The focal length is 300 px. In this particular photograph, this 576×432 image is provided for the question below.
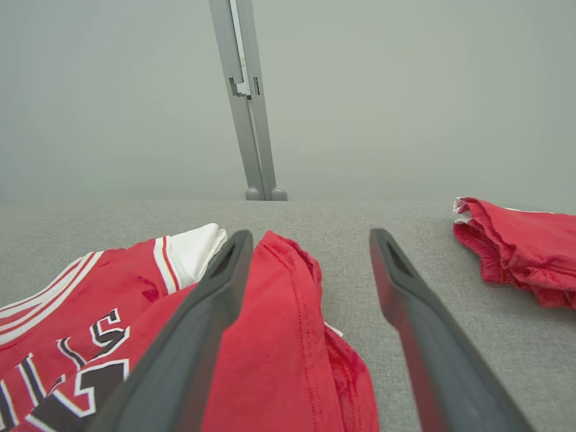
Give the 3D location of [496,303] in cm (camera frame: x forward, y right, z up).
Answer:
(25.3, 18.5, -7.8)

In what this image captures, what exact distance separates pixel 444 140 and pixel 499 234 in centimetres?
43.6

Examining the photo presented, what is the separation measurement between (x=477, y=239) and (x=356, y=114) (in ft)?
1.32

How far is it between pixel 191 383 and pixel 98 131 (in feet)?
2.93

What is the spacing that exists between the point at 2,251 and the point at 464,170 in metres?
0.83

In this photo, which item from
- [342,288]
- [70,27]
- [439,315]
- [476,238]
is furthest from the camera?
[70,27]

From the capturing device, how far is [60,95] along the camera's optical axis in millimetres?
738

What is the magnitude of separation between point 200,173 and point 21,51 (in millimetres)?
500

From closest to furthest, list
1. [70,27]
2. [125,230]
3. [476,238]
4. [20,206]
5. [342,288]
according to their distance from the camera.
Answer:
[342,288] → [476,238] → [125,230] → [20,206] → [70,27]

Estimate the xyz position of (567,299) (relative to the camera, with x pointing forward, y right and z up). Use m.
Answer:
(0.225, 0.227, -0.068)

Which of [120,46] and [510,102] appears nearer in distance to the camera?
[510,102]

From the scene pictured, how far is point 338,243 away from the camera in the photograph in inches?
13.39

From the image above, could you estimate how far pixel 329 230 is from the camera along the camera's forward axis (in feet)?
1.21

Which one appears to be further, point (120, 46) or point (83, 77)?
point (83, 77)

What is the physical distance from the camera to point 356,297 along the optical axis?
27.2 cm

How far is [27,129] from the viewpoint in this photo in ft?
2.69

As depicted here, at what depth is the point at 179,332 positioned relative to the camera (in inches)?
2.75

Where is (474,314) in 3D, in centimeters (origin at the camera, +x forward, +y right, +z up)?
(24.5, 15.9, -8.5)

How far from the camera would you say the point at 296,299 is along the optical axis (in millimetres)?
209

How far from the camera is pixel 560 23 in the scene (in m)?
0.47

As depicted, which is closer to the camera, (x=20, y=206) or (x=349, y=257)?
(x=349, y=257)

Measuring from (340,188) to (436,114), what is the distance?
0.26m

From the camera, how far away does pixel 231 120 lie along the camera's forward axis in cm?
68.6
